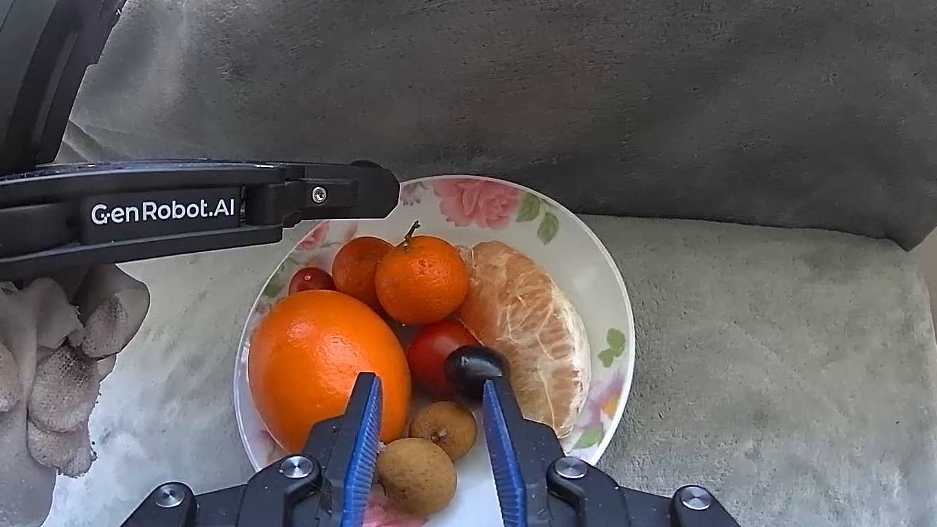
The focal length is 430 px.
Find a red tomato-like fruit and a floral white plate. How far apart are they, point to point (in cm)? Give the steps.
Red tomato-like fruit: pixel (437, 352), depth ≈ 16.4 cm
Floral white plate: pixel (606, 273), depth ≈ 16.2 cm
Offset in the image plane ≈ 7.6 cm
Depth offset = 16.4 - 16.2 = 0.2 cm
Total distance = sqrt(offset in the image plane^2 + depth offset^2) = sqrt(7.6^2 + 0.2^2) = 7.6 cm
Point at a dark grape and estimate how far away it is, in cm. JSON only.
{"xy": [472, 370], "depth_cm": 14.3}
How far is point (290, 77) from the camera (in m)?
0.178
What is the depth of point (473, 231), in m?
0.210
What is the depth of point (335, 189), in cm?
13.4
